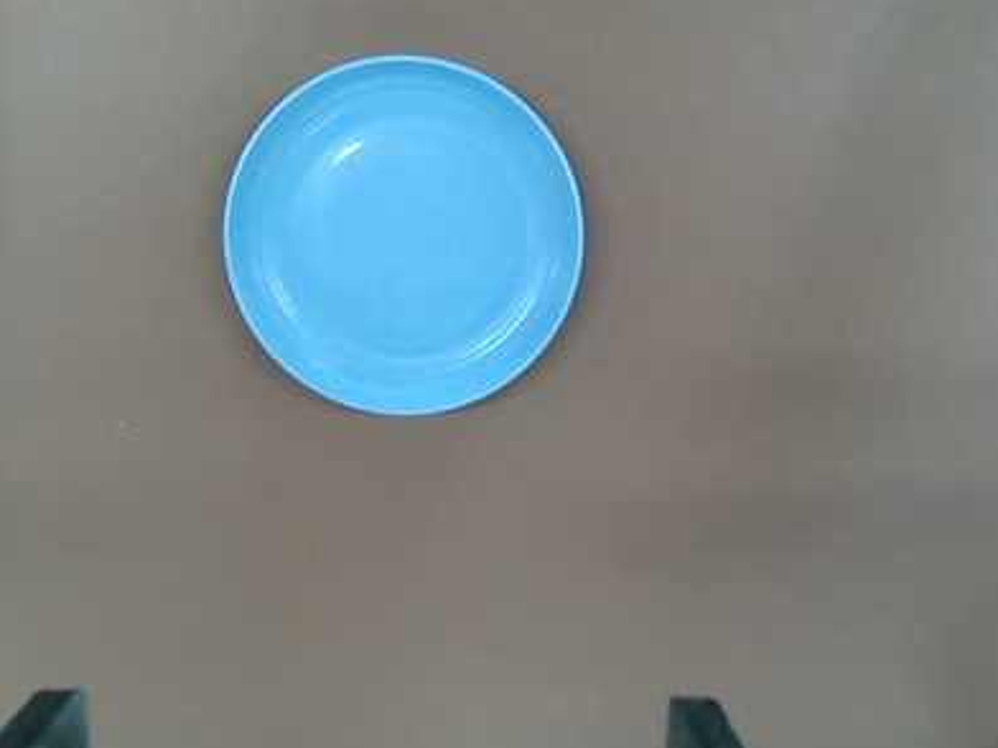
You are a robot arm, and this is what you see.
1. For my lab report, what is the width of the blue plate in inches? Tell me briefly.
Close to 7.9 in.
